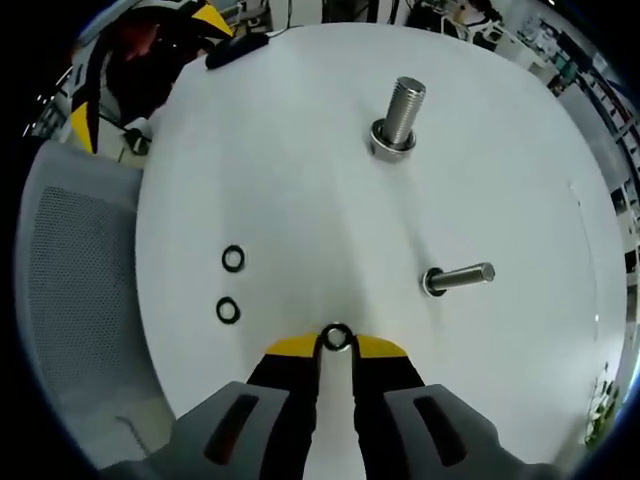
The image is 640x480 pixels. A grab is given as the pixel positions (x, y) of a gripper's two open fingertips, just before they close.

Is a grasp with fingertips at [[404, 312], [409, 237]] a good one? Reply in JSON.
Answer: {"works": false, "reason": "misses"}

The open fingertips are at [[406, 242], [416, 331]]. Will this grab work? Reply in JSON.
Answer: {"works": false, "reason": "misses"}

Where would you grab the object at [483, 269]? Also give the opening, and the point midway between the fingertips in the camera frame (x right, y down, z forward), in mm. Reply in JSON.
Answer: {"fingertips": [[439, 324], [466, 236]], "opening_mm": 53, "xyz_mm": [71, 19, 100]}

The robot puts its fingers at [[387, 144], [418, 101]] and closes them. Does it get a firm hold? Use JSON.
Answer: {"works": true}

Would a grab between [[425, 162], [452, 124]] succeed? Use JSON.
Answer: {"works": false, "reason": "misses"}

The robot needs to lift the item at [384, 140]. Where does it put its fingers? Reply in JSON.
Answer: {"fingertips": [[381, 100], [417, 137]]}

